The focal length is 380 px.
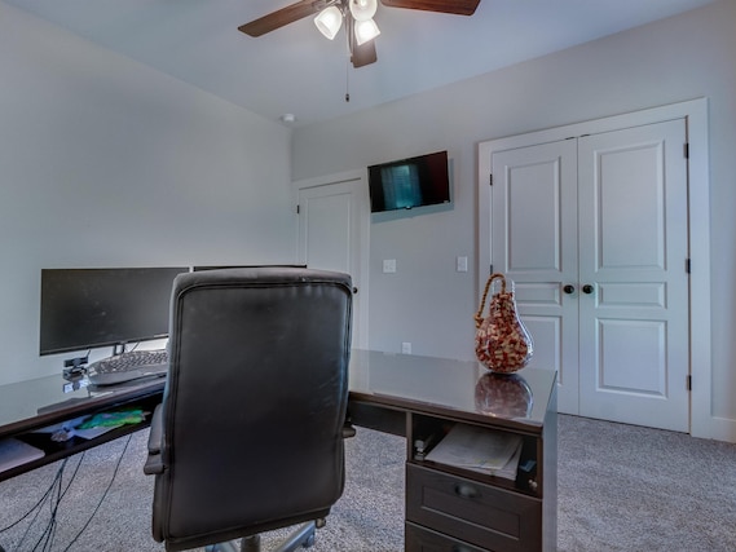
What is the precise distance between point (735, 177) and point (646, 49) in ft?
3.30

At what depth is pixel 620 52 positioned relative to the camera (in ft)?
8.50

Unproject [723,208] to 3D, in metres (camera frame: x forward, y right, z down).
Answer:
(2.30, 2.14, -0.41)

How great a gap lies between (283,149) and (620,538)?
4.00 meters

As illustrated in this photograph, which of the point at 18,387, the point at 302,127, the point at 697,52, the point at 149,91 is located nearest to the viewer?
the point at 18,387

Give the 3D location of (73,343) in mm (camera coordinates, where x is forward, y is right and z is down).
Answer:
(1538, -1227, 280)

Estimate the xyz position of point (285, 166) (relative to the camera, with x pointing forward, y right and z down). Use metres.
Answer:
(4.08, -0.91, -1.20)

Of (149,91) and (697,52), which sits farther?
(149,91)

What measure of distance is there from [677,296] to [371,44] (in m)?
2.43

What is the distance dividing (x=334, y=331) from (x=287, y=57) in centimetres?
255

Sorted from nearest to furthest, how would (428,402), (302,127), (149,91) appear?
(428,402) → (149,91) → (302,127)

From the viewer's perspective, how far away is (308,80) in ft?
10.2

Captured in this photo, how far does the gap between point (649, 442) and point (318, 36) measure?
3.32 meters

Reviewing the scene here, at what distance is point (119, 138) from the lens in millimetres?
2665

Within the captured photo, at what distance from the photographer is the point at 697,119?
2361 millimetres

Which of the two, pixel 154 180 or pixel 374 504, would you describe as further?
pixel 154 180

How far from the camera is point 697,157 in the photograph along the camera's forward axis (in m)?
2.36

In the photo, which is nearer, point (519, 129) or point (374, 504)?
point (374, 504)

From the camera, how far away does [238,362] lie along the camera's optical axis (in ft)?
2.94

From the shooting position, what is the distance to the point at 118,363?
1.45 metres

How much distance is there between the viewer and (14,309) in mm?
2163

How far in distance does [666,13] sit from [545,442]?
2949 mm

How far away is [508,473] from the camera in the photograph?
0.97m
